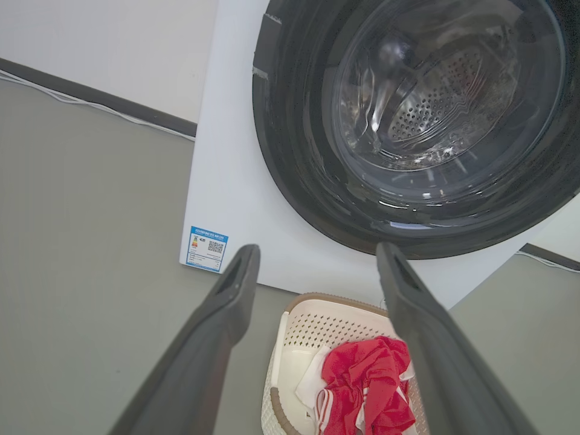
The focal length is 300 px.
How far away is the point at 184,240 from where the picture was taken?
612mm

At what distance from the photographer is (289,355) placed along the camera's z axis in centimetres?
54.3

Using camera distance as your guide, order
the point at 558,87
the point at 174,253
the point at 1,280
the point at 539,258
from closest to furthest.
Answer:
the point at 558,87, the point at 1,280, the point at 174,253, the point at 539,258

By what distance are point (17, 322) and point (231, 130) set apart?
0.43 metres

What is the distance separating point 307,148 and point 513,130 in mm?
322

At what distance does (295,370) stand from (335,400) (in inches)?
3.53

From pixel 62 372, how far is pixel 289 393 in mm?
337

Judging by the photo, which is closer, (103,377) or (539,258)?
(103,377)

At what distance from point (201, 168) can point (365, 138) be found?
0.27 metres

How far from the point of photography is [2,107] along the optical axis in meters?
0.79

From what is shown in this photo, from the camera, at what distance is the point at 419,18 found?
14.17 inches

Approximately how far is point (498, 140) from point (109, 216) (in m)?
0.77

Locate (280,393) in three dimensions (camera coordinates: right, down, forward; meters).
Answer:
(-0.018, 0.298, 0.491)

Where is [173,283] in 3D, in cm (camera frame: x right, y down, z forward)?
(-23.0, 13.2, 60.9)

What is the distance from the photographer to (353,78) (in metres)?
0.41

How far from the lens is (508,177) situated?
1.457 ft

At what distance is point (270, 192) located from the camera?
1.712ft

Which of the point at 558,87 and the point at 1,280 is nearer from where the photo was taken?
the point at 558,87

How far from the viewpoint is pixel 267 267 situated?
62.4 centimetres

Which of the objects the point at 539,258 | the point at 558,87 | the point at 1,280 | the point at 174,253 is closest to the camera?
the point at 558,87

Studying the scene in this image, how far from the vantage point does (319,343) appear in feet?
1.86

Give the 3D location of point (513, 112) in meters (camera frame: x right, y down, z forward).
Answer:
(0.337, -0.160, 0.414)
